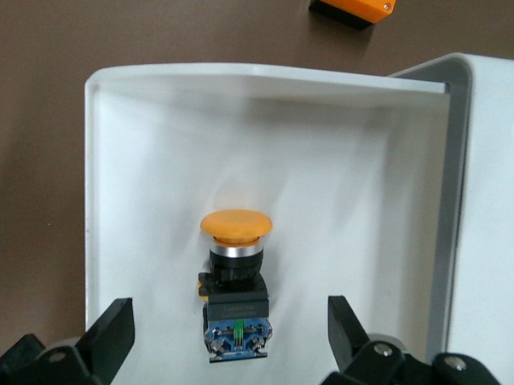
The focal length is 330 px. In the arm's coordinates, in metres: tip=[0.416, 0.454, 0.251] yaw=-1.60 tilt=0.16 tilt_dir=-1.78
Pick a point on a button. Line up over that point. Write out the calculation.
Button: at (236, 285)
Going straight down, the gripper lands at: (229, 293)
Gap right in the image ≈ 0.005 m
Gap up in the image ≈ 0.002 m
Image right, in the arm's axes = (cos(yaw), sin(yaw)) = (cos(-1.60), sin(-1.60)) = (-0.029, -1.000)
Image up, in the arm's axes = (-sin(yaw), cos(yaw)) = (1.000, -0.029)
Move = gap right × image right + gap up × image up = 0.005 × (-0.029, -1.000) + 0.002 × (1.000, -0.029) = (0.002, -0.005) m
Goal = tip + move = (0.416, 0.454) + (0.002, -0.005) = (0.418, 0.449) m
Distance to move = √(0.002² + (-0.005)²) = 0.005 m
Lined up already (within 0.02 m)? 0.005 < 0.02, so yes
